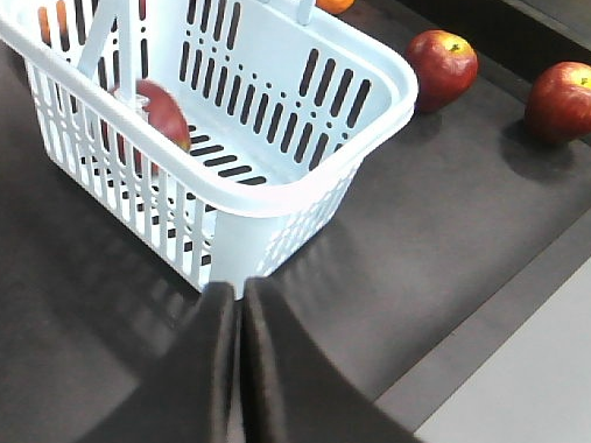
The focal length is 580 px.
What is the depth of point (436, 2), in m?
0.755
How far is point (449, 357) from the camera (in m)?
0.374
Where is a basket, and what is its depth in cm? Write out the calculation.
Pixel: (288, 109)
Endpoints: (63, 168), (339, 21)
Size in the image = √((339 - 63)² + (168 - 21)²) = 313 px
True size ≈ 24.4 cm
Depth = focal length × true size / size in the image = 580 × 24.4 / 313 = 45.2 cm
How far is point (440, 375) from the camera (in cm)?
36.0
